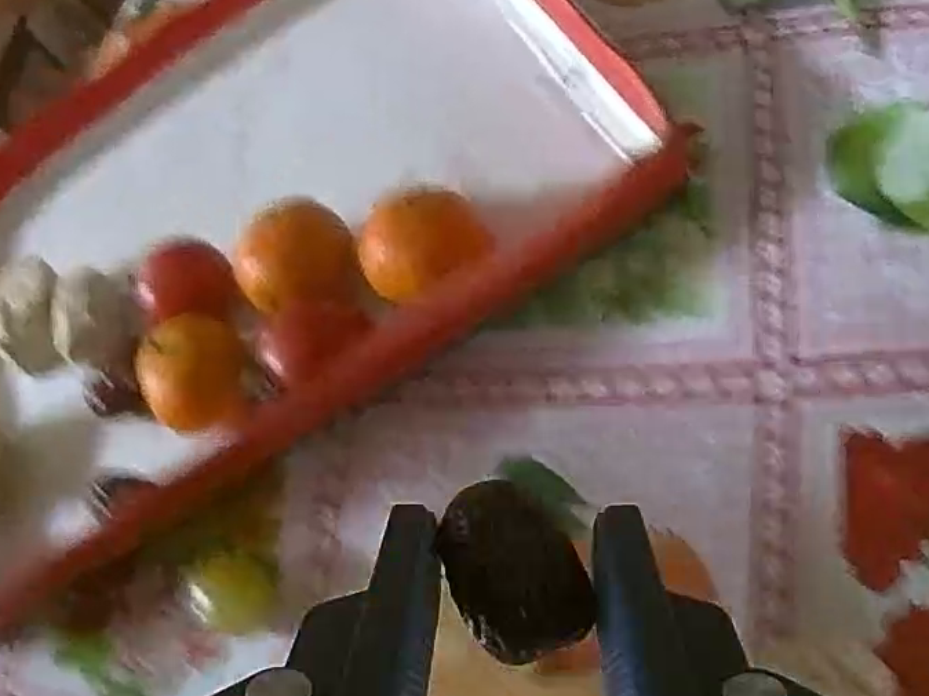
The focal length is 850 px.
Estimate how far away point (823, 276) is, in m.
0.213
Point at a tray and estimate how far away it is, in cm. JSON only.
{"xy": [400, 43], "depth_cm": 31.0}
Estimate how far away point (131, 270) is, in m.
0.299
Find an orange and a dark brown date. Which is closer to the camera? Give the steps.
Orange: at (423, 236), depth ≈ 22.4 cm
Dark brown date: at (514, 578), depth ≈ 11.5 cm
Comparison: 11.5 < 22.4
Closer to the camera: dark brown date
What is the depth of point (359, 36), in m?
0.321
